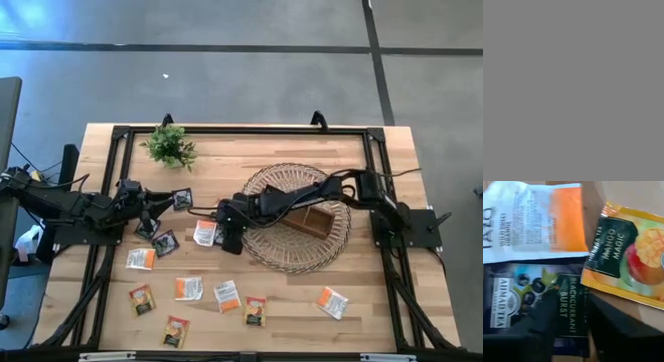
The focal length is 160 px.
depth of the white-and-orange packet at x=528, y=223
Use millimetres. No need to be exact. Answer in a sentence. Seen from the camera, the white-and-orange packet at x=528, y=223 lies at a depth of 82 mm.
quick q: the black blackcurrant packet at x=520, y=292 under 200 mm from the cam? Answer yes or no. yes
Give the 3D distance separating pixel x=550, y=194 and the black blackcurrant packet at x=520, y=292. Use millimetres. No need to be exact. Answer in a sentence. Pixel x=550, y=194 and the black blackcurrant packet at x=520, y=292 sit about 57 mm from each other.
Pixel x=501, y=272 — depth, in millimetres? No need to be exact. Tell me briefly. Measured from the camera, pixel x=501, y=272 is 80 mm away.
distance from camera to pixel x=507, y=214, in millimetres? No need to be exact. Tell me briefly. The z-distance from the camera to pixel x=507, y=214 is 81 mm.
Tell me how far into the scene pixel x=562, y=277 sits, measured from the camera. Use millimetres. No need to be exact. Tell me briefly. From the lens, pixel x=562, y=277 is about 83 mm away.
Measure the straight-line distance from the white-and-orange packet at x=528, y=223 to pixel x=491, y=289. Use millimetres. No need to be exact. Answer in a sentence. Measured point to point, the white-and-orange packet at x=528, y=223 and pixel x=491, y=289 are 38 mm apart.
How far into the scene is pixel x=491, y=289, counting from the camera, in millimetres? No need to be exact. Answer in a sentence. From the viewpoint of this photo, pixel x=491, y=289 is 78 mm away.
